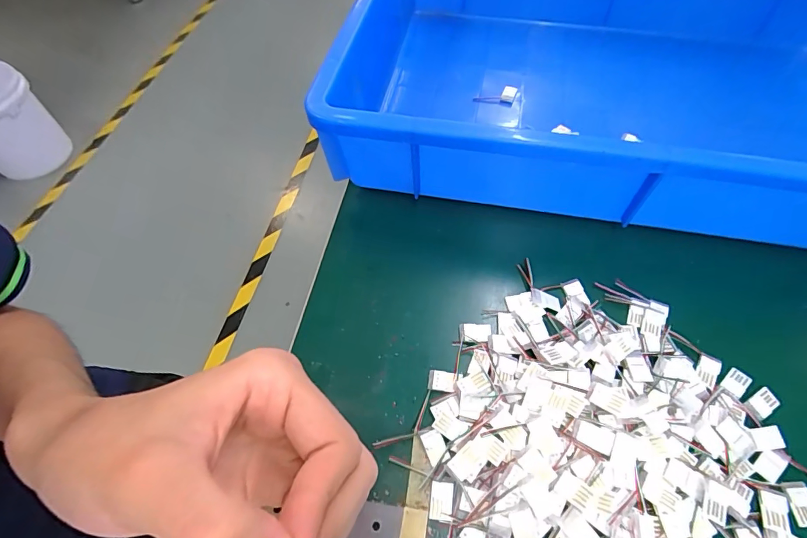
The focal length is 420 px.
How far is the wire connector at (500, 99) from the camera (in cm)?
36.9
